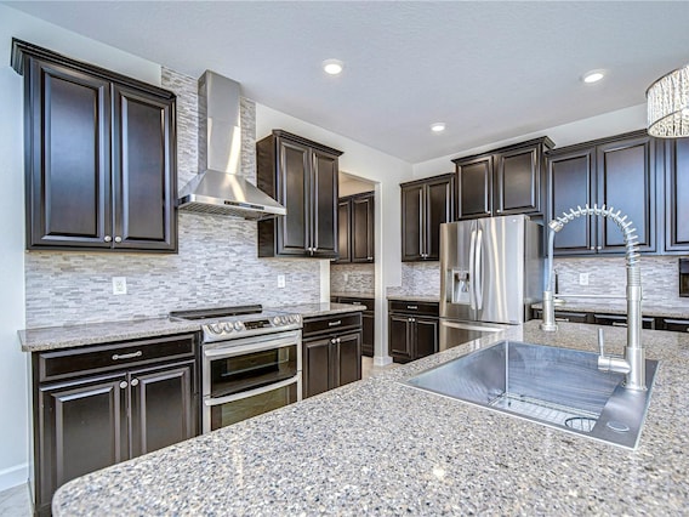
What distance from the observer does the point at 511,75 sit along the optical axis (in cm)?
278

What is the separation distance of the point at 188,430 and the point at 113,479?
1834 millimetres

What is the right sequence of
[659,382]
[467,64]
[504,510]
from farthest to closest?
[467,64] → [659,382] → [504,510]

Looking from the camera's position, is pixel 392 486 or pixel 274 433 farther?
pixel 274 433

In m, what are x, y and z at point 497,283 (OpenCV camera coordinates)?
(1.51, 0.24, 3.39)

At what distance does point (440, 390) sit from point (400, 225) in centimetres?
396

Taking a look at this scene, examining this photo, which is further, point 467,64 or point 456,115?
point 456,115

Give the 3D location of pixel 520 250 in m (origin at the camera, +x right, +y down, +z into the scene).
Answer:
(1.68, -0.07, 3.27)

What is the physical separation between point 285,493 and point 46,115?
2.45 m

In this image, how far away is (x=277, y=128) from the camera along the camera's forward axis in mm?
3563

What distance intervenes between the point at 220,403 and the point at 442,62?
288 cm

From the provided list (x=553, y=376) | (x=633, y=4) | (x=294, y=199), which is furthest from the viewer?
(x=294, y=199)

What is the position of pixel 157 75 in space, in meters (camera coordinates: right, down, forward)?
(-1.43, -1.40, 2.78)

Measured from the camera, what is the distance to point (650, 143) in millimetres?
2957

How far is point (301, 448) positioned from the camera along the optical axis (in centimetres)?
69

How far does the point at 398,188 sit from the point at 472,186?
1203mm

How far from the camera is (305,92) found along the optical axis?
3138 mm

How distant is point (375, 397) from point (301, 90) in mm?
2861

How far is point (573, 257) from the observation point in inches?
138

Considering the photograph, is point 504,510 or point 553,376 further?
point 553,376

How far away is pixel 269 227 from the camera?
3162 mm

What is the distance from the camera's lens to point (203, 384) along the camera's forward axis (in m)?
2.28

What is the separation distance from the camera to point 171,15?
2.20m
